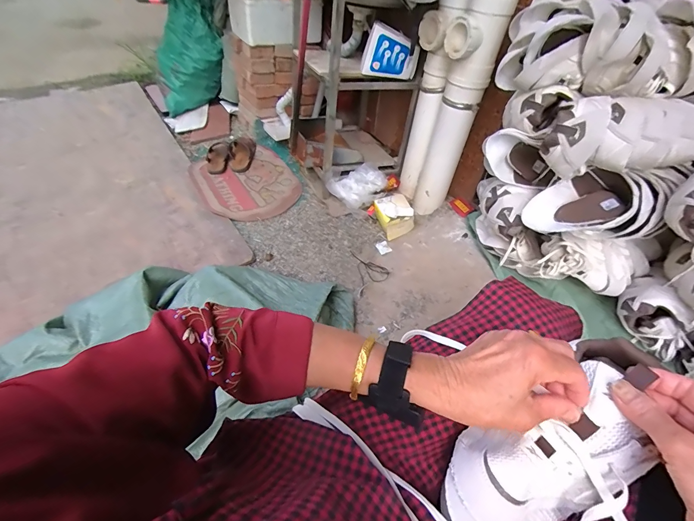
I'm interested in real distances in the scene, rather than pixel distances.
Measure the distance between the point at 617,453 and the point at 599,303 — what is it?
2.374 ft

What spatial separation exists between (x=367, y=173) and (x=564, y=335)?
95.9 centimetres

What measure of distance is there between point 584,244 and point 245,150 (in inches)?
51.30

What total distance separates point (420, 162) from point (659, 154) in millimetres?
663

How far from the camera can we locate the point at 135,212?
119.6cm

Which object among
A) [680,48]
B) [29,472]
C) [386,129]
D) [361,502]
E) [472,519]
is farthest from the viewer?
[386,129]

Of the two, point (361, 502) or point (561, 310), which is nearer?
point (361, 502)

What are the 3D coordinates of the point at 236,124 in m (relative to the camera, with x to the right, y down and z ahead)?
(-0.550, -0.674, 1.649)

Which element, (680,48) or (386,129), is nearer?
(680,48)

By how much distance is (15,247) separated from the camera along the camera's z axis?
1.073 m

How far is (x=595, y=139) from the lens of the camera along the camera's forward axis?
631 millimetres

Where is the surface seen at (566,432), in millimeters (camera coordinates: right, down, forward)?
(193, 151, 292)

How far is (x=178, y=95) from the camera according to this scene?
168.2 centimetres

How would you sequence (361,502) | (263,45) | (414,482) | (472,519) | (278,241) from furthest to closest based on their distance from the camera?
1. (263,45)
2. (278,241)
3. (414,482)
4. (472,519)
5. (361,502)

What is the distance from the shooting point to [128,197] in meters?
1.225

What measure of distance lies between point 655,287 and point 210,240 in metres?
1.218

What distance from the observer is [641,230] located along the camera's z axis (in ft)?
2.365

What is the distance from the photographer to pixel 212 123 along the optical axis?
176.6 cm

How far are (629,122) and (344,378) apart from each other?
28.42 inches

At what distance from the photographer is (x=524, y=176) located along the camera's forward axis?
854mm

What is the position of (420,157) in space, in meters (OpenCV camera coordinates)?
(0.262, -0.370, 1.190)

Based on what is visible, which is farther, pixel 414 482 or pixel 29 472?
pixel 414 482

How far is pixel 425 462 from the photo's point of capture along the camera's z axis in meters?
0.368
